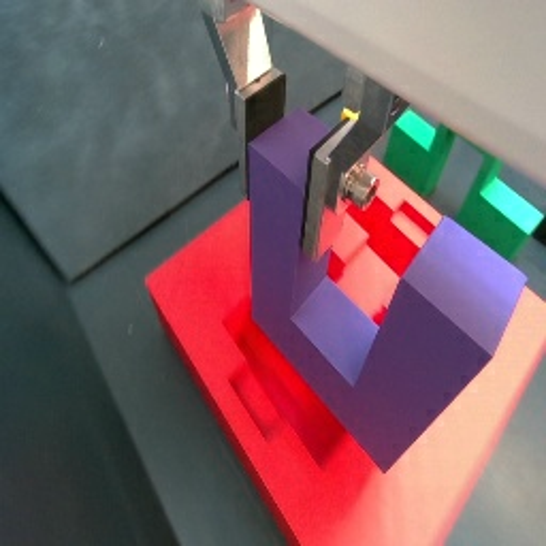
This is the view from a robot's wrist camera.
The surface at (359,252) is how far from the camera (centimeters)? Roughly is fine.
29 centimeters.

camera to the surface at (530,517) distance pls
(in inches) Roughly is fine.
9 inches.

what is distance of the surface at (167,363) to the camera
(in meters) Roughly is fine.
0.29 meters.

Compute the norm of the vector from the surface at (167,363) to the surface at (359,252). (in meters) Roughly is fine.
0.18 meters.

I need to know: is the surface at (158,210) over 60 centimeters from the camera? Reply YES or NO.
NO.

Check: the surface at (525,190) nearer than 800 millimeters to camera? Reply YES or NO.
YES.

